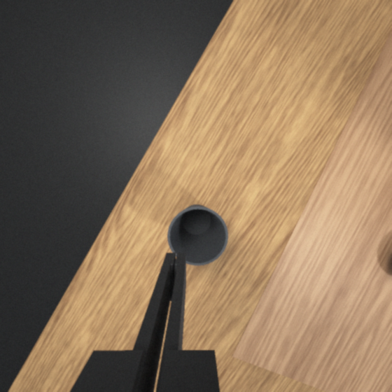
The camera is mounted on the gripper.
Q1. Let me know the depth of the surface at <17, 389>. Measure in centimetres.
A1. 36 cm

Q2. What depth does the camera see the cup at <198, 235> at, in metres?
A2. 0.33 m

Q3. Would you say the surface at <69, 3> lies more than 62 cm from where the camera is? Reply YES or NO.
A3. YES

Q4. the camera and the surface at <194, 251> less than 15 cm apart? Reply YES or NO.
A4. NO

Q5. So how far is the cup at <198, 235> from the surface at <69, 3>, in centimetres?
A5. 135 cm

